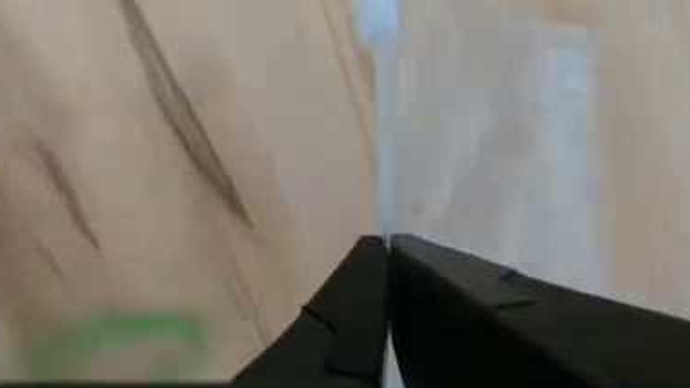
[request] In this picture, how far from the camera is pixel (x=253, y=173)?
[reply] 18 cm, roughly.
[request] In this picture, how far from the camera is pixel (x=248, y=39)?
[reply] 17 cm, roughly.
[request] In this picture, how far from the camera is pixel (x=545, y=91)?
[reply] 21 cm, roughly.
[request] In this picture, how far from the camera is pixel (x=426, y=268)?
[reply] 9 cm, roughly.
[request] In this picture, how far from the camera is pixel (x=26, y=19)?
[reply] 15 cm, roughly.
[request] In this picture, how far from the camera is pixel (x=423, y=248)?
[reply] 10 cm, roughly.
